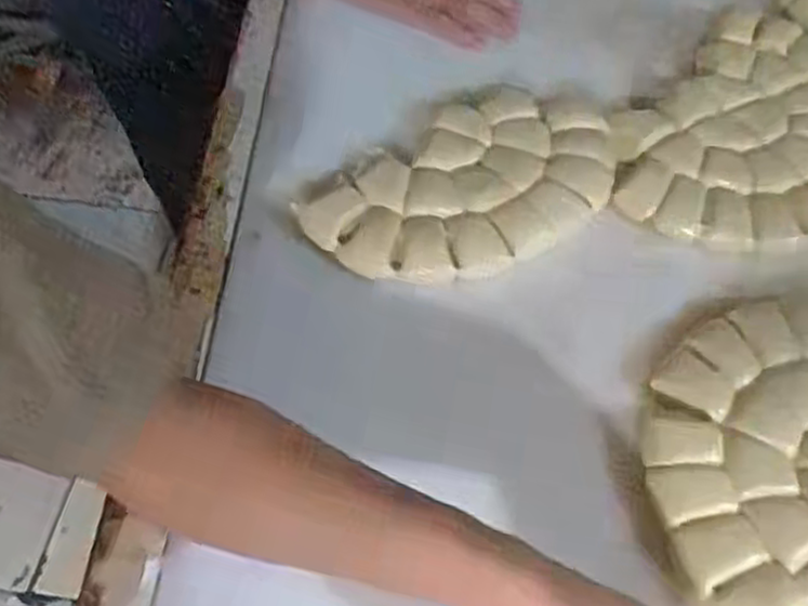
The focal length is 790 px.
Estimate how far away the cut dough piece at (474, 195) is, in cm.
62.7
